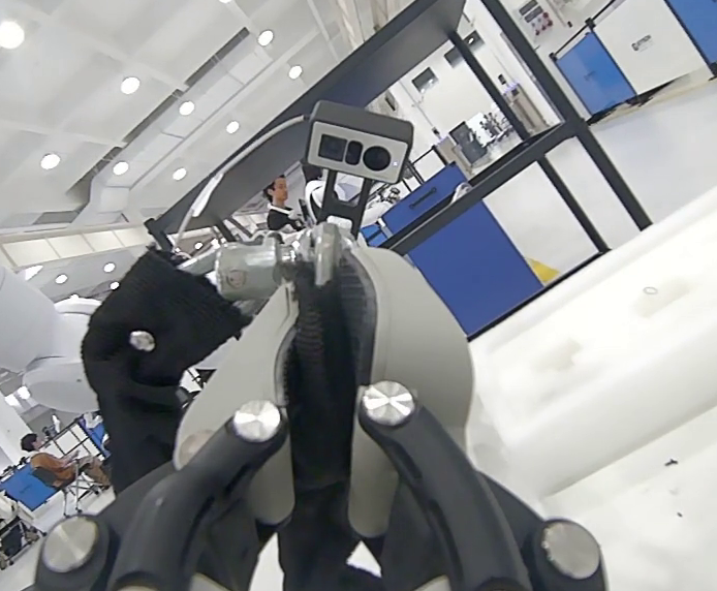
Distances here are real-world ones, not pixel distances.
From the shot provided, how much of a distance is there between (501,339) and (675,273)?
0.154 m

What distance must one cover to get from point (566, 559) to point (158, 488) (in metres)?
0.061

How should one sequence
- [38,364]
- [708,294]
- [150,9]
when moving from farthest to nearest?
[150,9], [38,364], [708,294]

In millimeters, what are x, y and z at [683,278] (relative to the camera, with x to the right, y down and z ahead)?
(243, -13, 377)

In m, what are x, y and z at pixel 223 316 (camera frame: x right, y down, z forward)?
(-0.093, 0.014, 0.321)

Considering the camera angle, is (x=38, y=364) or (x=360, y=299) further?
(x=38, y=364)

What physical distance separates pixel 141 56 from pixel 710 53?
5.390 m

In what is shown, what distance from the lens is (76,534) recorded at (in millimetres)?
70

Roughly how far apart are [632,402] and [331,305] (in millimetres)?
269

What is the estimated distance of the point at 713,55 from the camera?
3538 millimetres

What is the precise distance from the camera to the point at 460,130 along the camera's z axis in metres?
4.834

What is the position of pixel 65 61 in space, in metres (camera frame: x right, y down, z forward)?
(-2.968, -2.345, 4.681)

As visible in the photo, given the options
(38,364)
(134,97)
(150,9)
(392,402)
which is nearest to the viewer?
(392,402)

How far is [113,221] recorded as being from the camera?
6.256m

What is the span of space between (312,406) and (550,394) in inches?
11.23

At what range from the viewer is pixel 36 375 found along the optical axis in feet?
1.453

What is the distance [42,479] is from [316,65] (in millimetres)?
5671

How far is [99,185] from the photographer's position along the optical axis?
6149 millimetres

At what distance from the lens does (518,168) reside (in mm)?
877

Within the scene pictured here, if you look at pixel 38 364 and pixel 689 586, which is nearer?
pixel 689 586

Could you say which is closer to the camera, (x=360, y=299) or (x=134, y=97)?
(x=360, y=299)

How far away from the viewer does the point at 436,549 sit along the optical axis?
2.85 inches

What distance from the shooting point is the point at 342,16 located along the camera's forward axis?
245.24 inches
